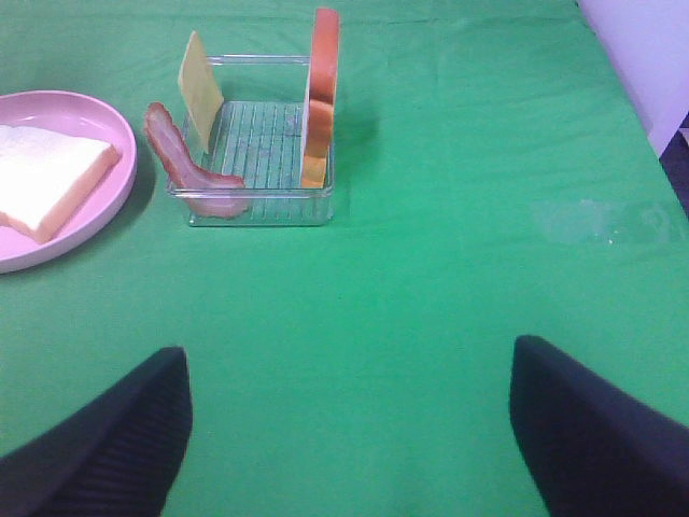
**If the bread slice located at (51, 169) is the target, is a rightward correction in the camera view the wrong move?**
yes

**Reading the image from its left edge, does the bacon strip located at (162, 131) come later than the bread slice located at (51, 169)?**
yes

**Which way, right or left, should a helper shove the bacon strip located at (162, 131), as seen by the camera, so the gap between it and the gripper shrinks?**
right

